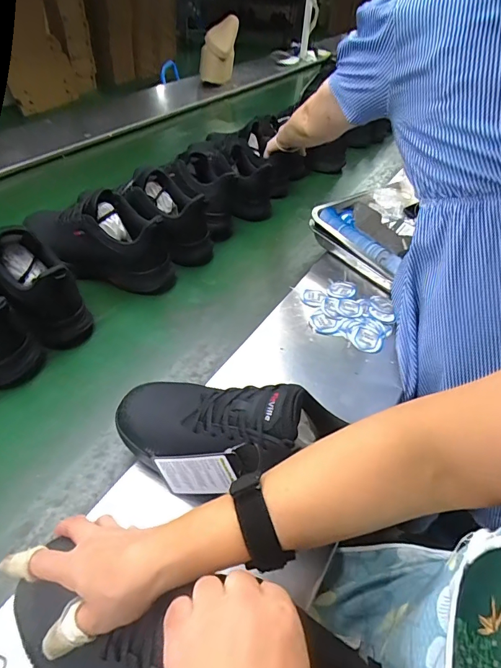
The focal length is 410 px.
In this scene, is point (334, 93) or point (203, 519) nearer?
point (203, 519)

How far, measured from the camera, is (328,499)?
0.260m

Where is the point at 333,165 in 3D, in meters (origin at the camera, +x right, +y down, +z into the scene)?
(0.225, -0.458, 1.111)

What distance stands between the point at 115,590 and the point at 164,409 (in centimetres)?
19.5

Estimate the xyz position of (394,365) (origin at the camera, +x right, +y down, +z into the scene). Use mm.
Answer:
(214, 47, 614)

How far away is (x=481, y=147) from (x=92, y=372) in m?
0.567

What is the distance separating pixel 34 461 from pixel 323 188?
37.25 inches

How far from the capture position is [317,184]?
111.2 cm

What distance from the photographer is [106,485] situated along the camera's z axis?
0.488 m

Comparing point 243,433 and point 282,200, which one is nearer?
point 243,433

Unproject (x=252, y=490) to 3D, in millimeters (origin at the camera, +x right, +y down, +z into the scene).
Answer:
(1, 105, 279)

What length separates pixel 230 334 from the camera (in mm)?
680

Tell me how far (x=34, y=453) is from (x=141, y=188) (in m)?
0.475

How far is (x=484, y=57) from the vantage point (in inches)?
16.16

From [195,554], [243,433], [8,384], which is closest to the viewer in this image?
[195,554]

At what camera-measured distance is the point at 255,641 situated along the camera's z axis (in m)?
0.202

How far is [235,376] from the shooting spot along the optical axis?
59.7cm

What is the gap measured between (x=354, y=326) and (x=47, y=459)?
0.472m

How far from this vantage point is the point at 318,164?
1086 millimetres

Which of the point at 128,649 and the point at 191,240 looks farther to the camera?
the point at 191,240

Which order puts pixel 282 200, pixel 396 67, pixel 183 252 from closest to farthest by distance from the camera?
1. pixel 396 67
2. pixel 183 252
3. pixel 282 200

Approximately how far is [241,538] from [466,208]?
1.420ft

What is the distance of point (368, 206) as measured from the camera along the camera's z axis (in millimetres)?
854
